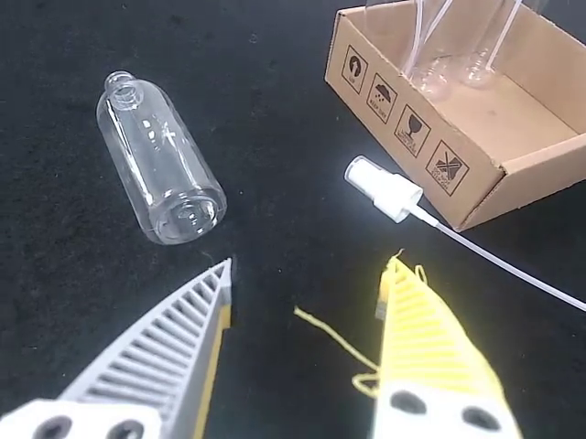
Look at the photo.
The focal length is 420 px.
Measured from the camera, pixel (104,339) is 18.4 cm away.
The distance between the camera and the bare bottle at (159,174) comes out to 20.0 cm.
From the lens, pixel (566,367) is about 19.5 cm away.
